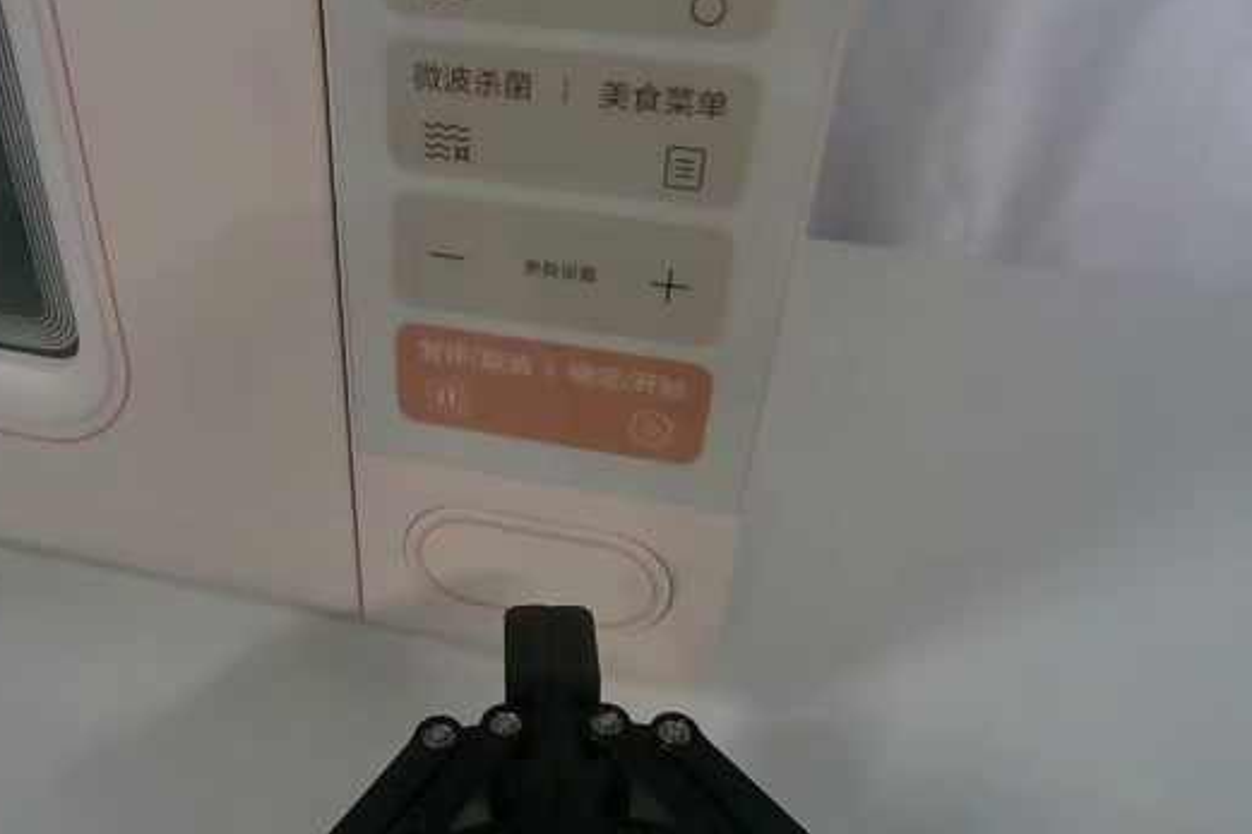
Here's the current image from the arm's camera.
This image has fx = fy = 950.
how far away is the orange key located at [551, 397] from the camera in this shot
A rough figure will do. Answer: 0.18 m
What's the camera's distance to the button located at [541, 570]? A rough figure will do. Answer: 0.20 m
